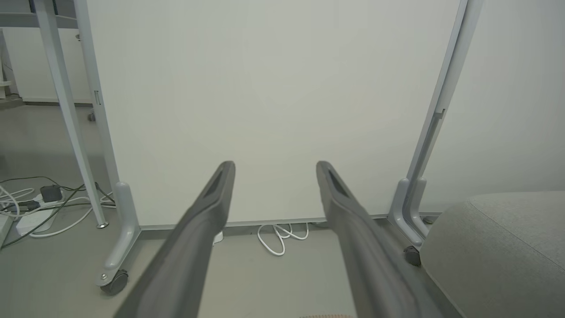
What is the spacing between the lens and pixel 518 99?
72.3cm

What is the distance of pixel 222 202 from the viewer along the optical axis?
0.278 ft

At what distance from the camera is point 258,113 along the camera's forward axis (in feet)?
2.022

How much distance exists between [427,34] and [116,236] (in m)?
1.201

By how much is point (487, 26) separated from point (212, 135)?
88.3cm

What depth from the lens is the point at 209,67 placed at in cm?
55.2

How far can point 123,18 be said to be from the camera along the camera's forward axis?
19.04 inches

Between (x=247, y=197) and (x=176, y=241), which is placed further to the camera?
(x=247, y=197)

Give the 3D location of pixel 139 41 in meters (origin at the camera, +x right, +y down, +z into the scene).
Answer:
(-0.346, -0.265, 0.507)

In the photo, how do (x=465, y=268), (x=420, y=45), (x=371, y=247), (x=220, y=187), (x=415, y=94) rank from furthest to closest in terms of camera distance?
(x=415, y=94), (x=420, y=45), (x=465, y=268), (x=220, y=187), (x=371, y=247)

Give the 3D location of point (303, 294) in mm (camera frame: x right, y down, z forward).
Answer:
(58, 409, 606)

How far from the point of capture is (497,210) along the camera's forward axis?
18.02 inches

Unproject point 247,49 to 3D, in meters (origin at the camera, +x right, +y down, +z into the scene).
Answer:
(-0.089, -0.261, 0.550)

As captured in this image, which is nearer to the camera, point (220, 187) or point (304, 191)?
point (220, 187)

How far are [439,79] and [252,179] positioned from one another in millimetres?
670

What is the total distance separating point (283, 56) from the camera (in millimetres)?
569

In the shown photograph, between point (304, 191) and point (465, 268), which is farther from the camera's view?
point (304, 191)

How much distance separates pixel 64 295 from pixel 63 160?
1027mm

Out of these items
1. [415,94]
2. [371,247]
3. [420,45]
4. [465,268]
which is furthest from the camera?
[415,94]

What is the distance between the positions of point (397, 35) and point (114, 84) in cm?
76.4

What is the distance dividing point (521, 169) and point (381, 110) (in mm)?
753

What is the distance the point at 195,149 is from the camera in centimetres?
62.9

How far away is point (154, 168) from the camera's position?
2.076 feet
